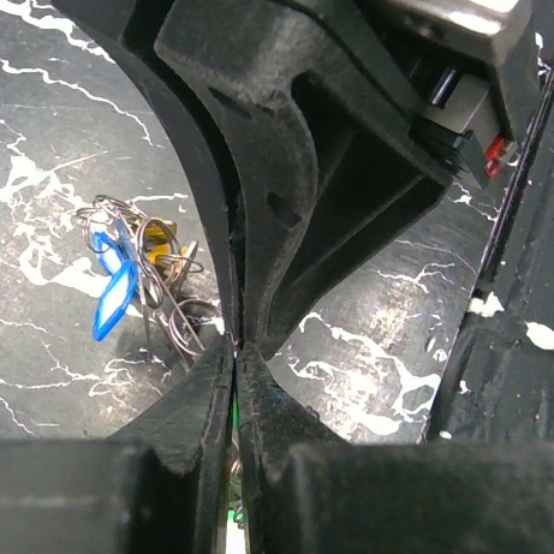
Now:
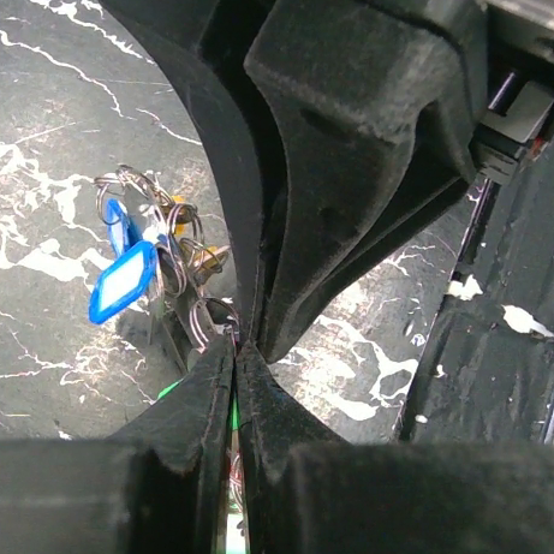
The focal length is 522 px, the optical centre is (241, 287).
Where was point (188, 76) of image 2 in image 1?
moved
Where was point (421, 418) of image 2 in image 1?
[445, 434]
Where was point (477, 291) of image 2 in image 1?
[499, 308]
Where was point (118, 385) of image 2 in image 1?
[144, 396]
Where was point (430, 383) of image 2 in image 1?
[454, 399]
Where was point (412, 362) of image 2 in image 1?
[435, 377]
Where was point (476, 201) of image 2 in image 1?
[494, 221]
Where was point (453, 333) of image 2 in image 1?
[476, 349]
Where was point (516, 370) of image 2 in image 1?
[541, 387]
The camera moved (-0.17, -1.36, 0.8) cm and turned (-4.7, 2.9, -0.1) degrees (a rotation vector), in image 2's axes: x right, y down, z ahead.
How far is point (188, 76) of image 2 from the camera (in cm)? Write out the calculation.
Same point in image 1: it moved, so can't triangulate
Depth by eye ~ 8.3 cm
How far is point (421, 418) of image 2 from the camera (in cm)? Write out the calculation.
Same point in image 1: (445, 434)
Lens distortion: small
With the camera's turn undone = (445, 434) rotated by (4.7, -2.9, 0.1) degrees = (411, 387)
Shift in y = 387 - 418 = -31 px
Pixels from centre = 387 - 287 = 100 px
Depth = (focal length * move down - pixels from centre * move ahead) / shift = (522 * (-1.36) - 100 * 0.8) / (-31) = (-709.92 - 80) / (-31) = -789.92 / (-31) = 25.5 cm
